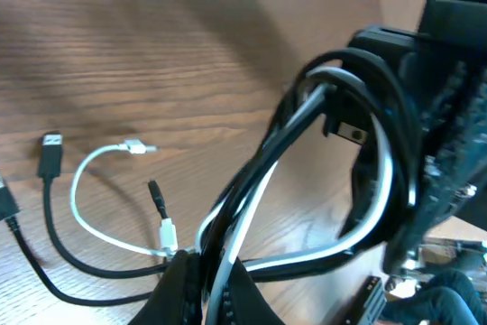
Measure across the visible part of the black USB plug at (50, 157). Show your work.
Actual span ≈ 3.5 cm
Edge pixels: (47, 178), (54, 134)
Span in pixels = √((54 − 47)² + (178 − 134)²) = 45 px
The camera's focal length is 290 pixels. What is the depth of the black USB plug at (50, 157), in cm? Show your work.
Distance = focal length × actual span / span in pixels = 290 × 3.5 / 45 = 22.6 cm
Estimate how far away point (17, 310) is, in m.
0.212
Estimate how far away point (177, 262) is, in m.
0.082
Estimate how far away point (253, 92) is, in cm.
40.7
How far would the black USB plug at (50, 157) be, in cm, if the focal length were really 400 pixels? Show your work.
Distance = focal length × actual span / span in pixels = 400 × 3.5 / 45 = 31.1 cm
